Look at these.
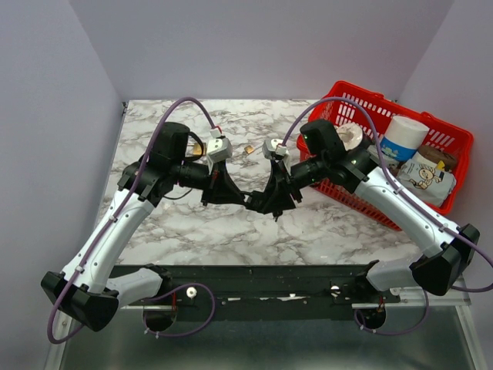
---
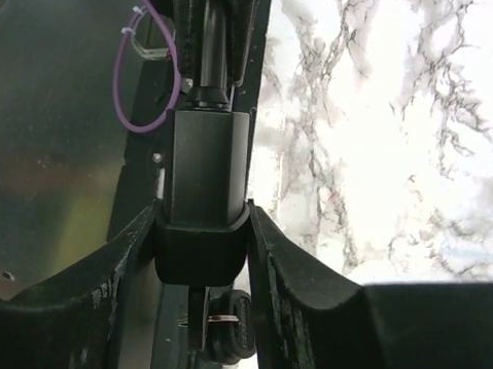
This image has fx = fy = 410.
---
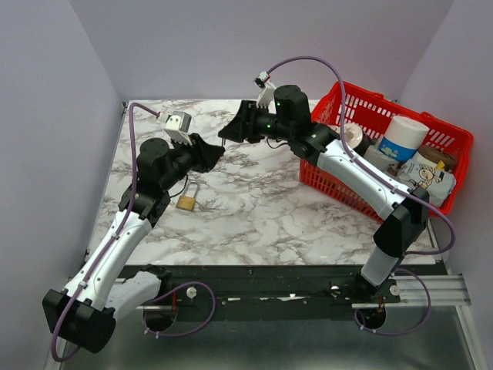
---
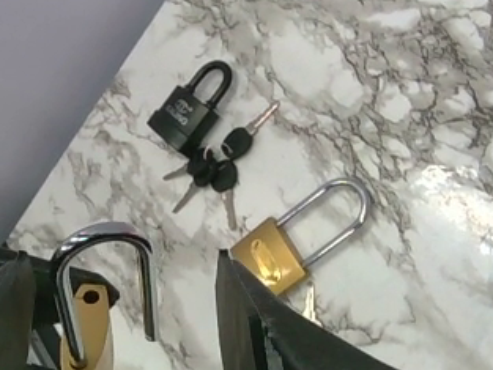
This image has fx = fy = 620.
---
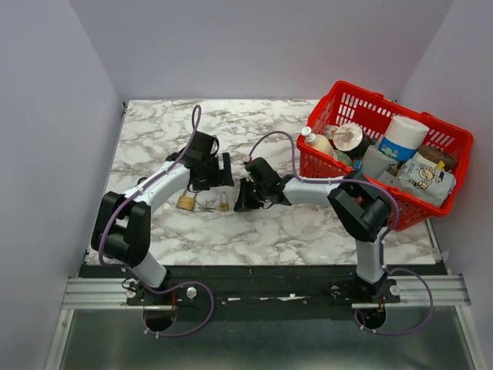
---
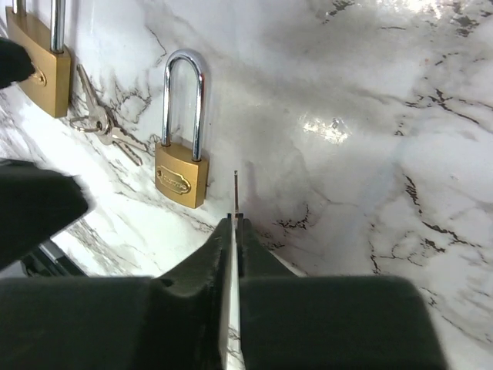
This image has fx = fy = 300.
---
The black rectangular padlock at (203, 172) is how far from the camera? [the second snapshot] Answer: About 108 mm from the camera.
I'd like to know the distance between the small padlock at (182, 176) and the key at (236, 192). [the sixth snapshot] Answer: Roughly 28 mm.
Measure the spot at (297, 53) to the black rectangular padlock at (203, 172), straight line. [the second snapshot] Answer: Close to 399 mm.
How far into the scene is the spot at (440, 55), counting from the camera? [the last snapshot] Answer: It's roughly 84 mm from the lens.
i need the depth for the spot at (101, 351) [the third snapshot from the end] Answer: Roughly 169 mm.
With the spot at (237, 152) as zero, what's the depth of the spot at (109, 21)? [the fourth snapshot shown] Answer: 120 mm farther.
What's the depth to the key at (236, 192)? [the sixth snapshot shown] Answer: Maybe 149 mm.
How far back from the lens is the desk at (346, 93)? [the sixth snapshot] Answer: Close to 102 mm.
